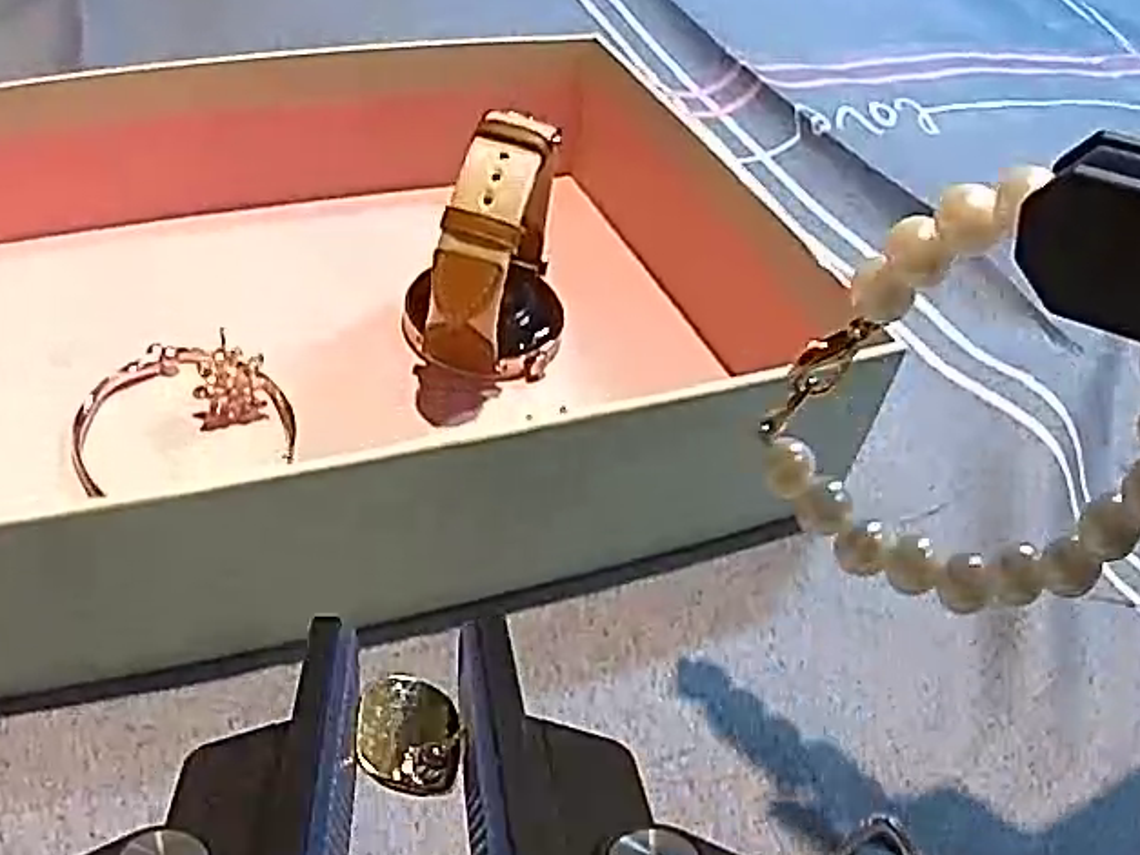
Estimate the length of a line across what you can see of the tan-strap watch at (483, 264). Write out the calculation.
Actual size ~ 6.0 cm
Edges: (483, 117), (483, 377)
Size in the image = 377 - 117 = 260 px
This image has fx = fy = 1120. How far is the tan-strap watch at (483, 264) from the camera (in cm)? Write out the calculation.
Distance from the camera = focal length * actual size / size in the image = 1120 * 6.0 / 260 = 25.8 cm
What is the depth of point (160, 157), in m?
0.294
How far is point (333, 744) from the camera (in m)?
0.096
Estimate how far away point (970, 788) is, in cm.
18.5
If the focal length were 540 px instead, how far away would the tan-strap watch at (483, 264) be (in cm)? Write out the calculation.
Distance from the camera = focal length * actual size / size in the image = 540 * 6.0 / 260 = 12.5 cm
